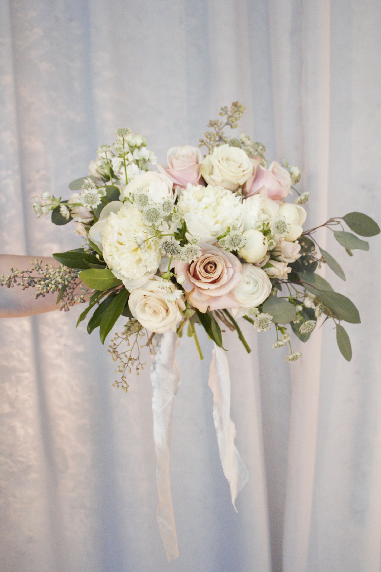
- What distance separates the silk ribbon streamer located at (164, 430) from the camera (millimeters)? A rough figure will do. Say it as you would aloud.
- Seven hundred one millimetres.
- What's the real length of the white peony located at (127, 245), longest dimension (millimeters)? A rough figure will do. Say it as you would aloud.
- Ninety-nine millimetres.
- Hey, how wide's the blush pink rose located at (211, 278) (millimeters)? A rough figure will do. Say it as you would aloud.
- Seventy-four millimetres.
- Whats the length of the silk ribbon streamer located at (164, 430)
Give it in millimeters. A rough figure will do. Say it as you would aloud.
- Three hundred nine millimetres.
